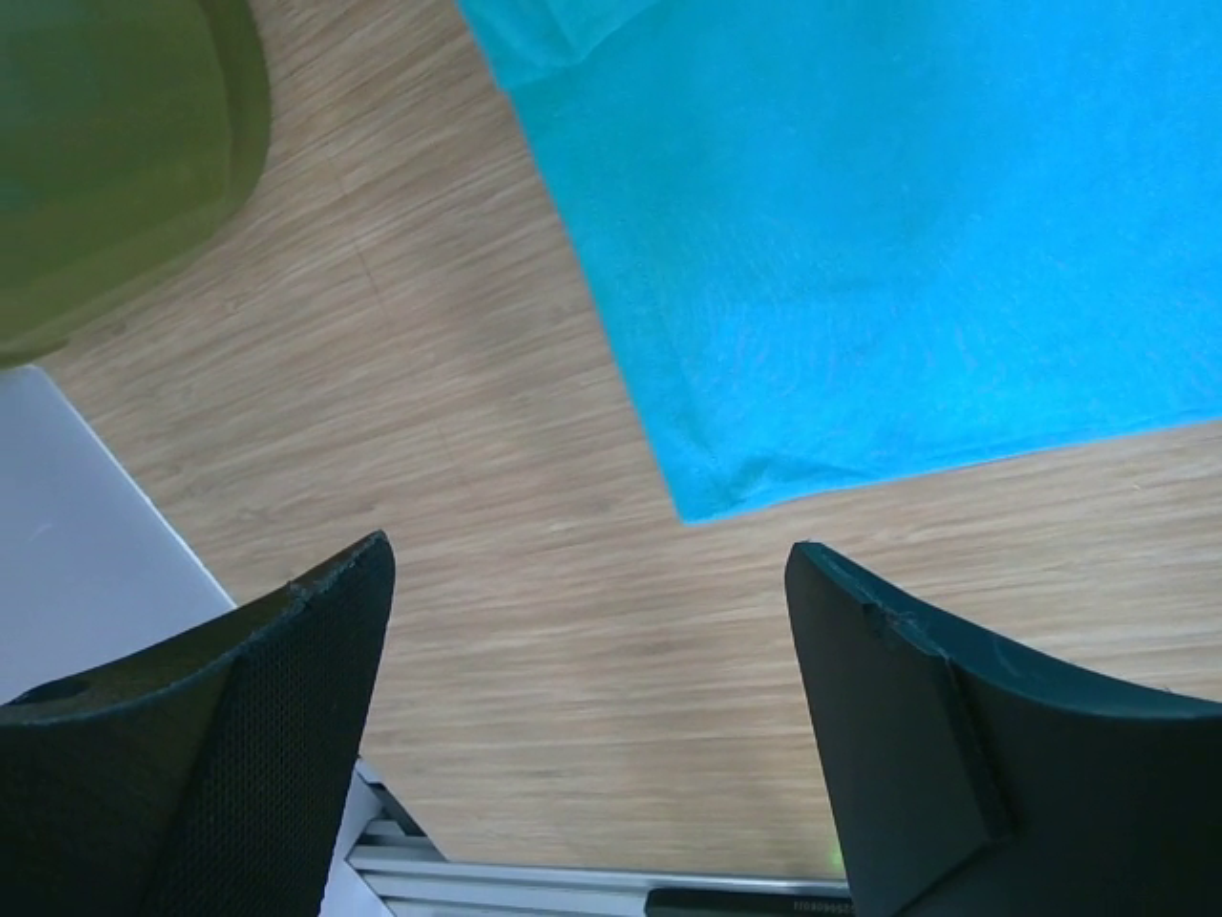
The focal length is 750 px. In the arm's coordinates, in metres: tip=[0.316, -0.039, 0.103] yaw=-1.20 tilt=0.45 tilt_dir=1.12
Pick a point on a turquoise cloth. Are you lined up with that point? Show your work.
Turquoise cloth: pixel (898, 237)
Going straight down, the gripper lands at: (692, 373)
Offset right in the picture ≈ 0.050 m
Offset up in the picture ≈ 0.045 m
Picture right, in the arm's axes = (cos(yaw), sin(yaw)) = (cos(-1.20), sin(-1.20)) = (0.362, -0.932)
Picture up, in the arm's axes = (-sin(yaw), cos(yaw)) = (0.932, 0.362)
Move = offset right × picture right + offset up × picture up = 0.050 × (0.362, -0.932) + 0.045 × (0.932, 0.362) = (0.060, -0.030) m
Goal = tip + move = (0.316, -0.039) + (0.060, -0.030) = (0.376, -0.069) m
Distance to move = √(0.060² + (-0.030)²) = 0.067 m
Lined up (within 0.02 m)? 0.067 ≥ 0.02, so no
